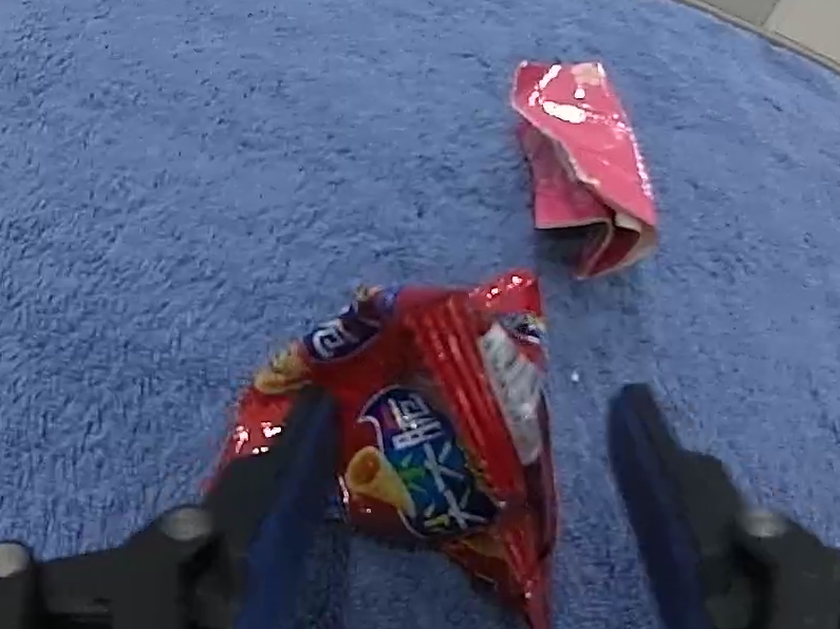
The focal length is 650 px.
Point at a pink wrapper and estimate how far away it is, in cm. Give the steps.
Pixel: (586, 165)
Endpoints: (529, 175), (642, 154)
Size in the image = √((642 − 529)² + (175 − 154)²) = 115 px
Actual size ≈ 3.5 cm
Distance from the camera = focal length × actual size ÷ size in the image = 650 × 3.5 ÷ 115 = 19.8 cm
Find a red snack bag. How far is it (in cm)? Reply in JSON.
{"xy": [428, 446], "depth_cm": 10.6}
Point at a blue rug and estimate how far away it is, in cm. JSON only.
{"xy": [63, 170], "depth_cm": 16.3}
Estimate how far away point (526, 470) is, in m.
0.103
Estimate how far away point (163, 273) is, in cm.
15.4
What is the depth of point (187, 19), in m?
0.225
